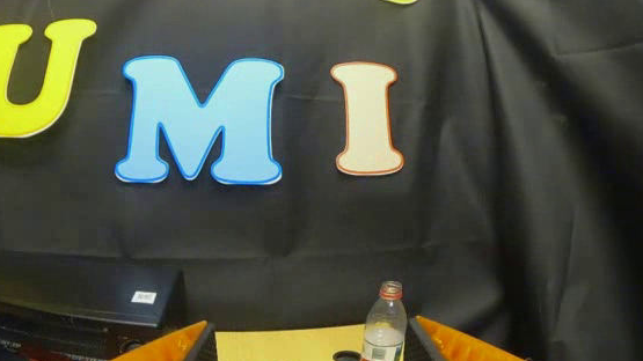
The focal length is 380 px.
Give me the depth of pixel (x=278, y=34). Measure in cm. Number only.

74.9

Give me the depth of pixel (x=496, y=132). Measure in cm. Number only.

86.4

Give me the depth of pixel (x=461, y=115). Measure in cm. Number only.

86.6

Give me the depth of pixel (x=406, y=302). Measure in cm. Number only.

76.1

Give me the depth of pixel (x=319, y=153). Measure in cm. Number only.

74.4

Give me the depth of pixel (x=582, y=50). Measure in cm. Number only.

65.3

